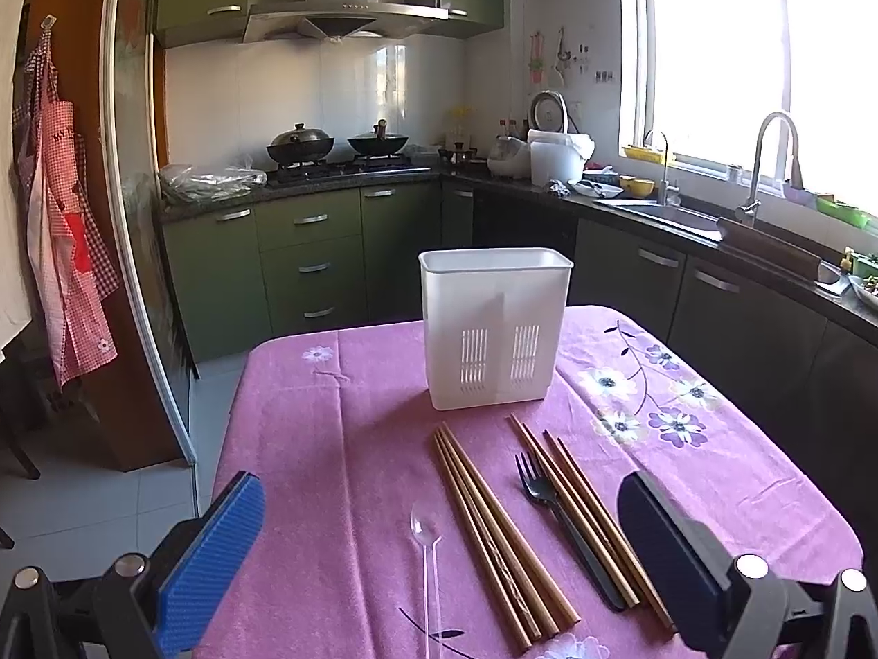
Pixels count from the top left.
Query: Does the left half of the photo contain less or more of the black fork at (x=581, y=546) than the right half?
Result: less
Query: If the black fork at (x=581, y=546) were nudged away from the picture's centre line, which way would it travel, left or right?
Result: right
